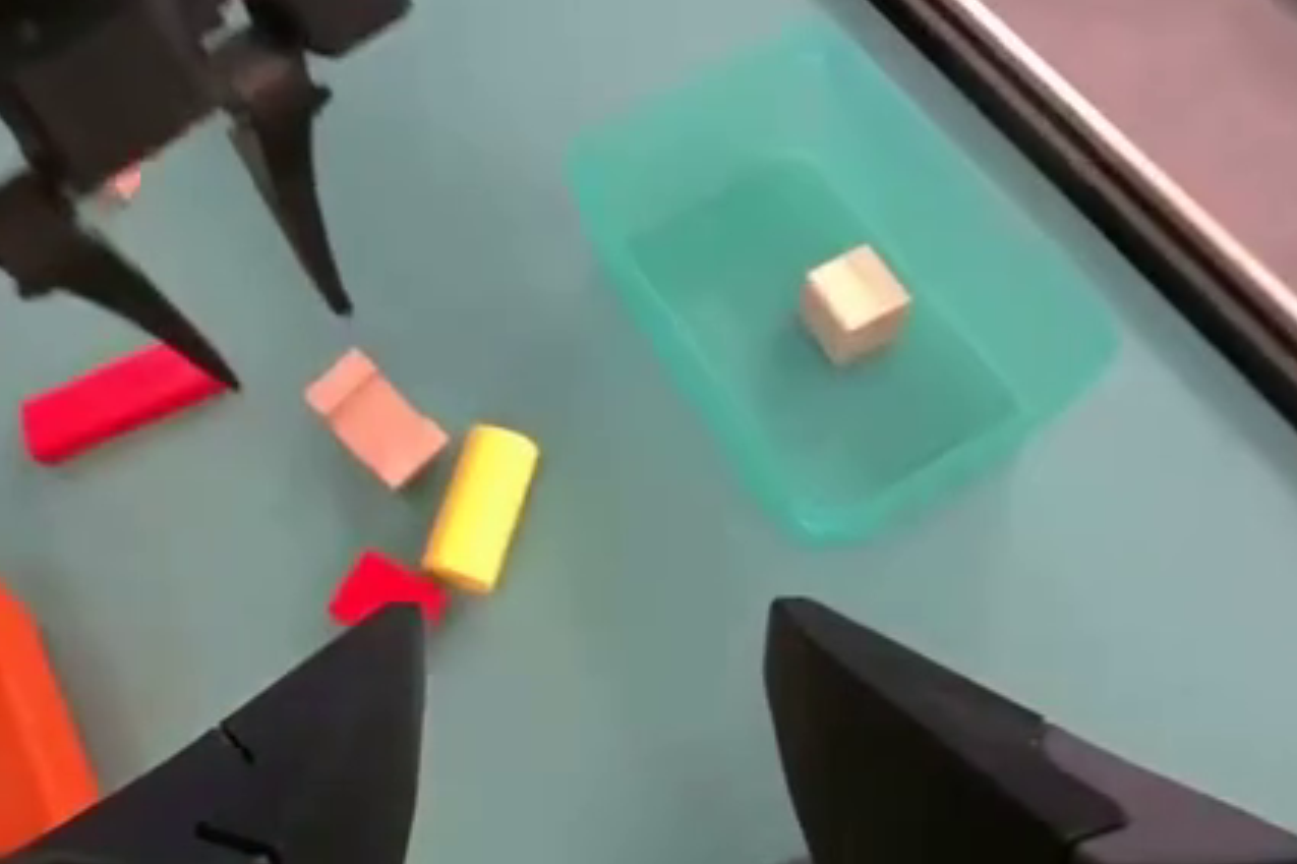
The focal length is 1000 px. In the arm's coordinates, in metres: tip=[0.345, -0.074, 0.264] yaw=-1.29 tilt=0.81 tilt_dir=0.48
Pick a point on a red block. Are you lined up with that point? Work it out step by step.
Red block: at (135, 389)
Where the gripper would land if lowered vertically: (710, 856)
Error right in the picture ≈ -0.241 m
Error up in the picture ≈ 0.197 m
Picture right, in the arm's axes = (cos(yaw), sin(yaw)) = (cos(-1.29), sin(-1.29)) = (0.277, -0.961)
Picture up, in the arm's axes = (-sin(yaw), cos(yaw)) = (0.961, 0.277)
Move = error right × picture right + error up × picture up = -0.241 × (0.277, -0.961) + 0.197 × (0.961, 0.277) = (0.123, 0.286) m
New position = tip + move = (0.345, -0.074) + (0.123, 0.286) = (0.468, 0.212) m
Length of the move = √(0.123² + 0.286²) = 0.311 m
Lined up (within 0.02 m)? 0.311 ≥ 0.02, so no
